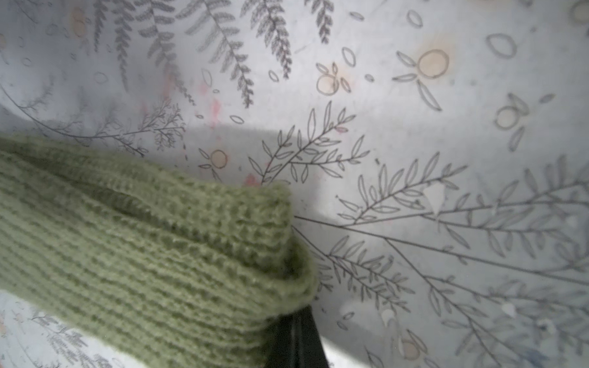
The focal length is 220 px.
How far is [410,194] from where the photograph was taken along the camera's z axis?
0.077 meters

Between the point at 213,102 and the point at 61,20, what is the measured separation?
0.109 m

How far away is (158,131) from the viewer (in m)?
0.111

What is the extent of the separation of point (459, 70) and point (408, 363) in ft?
0.329

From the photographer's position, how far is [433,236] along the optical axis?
7.6 centimetres

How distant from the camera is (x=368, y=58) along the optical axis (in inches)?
2.99

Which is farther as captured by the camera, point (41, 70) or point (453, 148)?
point (41, 70)

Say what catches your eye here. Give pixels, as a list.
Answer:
- scarf (138,262)

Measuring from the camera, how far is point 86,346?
15.9cm

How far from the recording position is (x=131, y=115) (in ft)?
0.378

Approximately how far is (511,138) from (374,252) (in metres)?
0.054

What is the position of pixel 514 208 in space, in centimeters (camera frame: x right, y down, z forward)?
(6.9, 0.7, 6.8)

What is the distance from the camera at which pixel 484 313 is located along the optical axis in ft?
0.243

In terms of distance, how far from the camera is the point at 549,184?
6.5 cm

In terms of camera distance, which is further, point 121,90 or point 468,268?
point 121,90

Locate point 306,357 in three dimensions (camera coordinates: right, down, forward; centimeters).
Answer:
(0.4, 4.7, 6.3)

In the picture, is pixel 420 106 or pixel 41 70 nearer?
pixel 420 106
